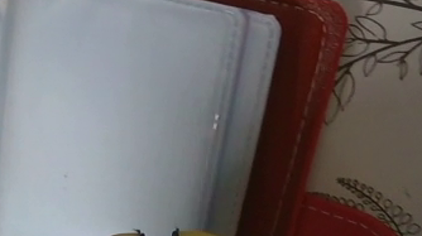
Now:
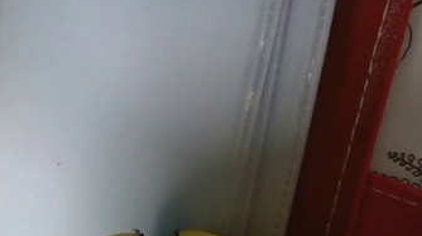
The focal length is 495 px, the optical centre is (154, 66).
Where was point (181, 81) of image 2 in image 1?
[169, 117]
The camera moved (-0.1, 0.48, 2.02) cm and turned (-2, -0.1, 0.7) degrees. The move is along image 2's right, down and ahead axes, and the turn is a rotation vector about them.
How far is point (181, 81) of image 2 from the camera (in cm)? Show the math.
In image 1: (169, 117)
Lens distortion: small
Corrected for the turn = (169, 117) rotated by (2, 0.1, -0.7) degrees = (170, 99)
Parallax in y = 99 - 81 = 18 px
Pixels from centre = 99 - 66 = 33 px
Depth = (focal length · move down - pixels from centre · move ahead) / parallax = (495 · 0.48 - 33 · 2.02) / 18 = (237.6 - 66.66) / 18 = 170.94 / 18 = 9.5 cm
